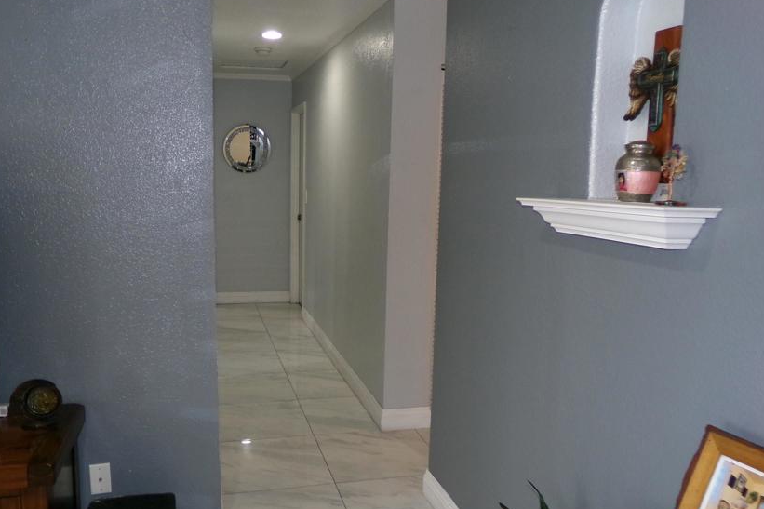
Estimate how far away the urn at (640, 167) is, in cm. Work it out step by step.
Opposite edges: (637, 140), (637, 202)
True size ≈ 15.3 cm
Apparent size = 202 - 140 = 62 px
Focal length ≈ 660 px
Distance = focal length · true size / apparent size = 660 · 15.3 / 62 = 162.9 cm
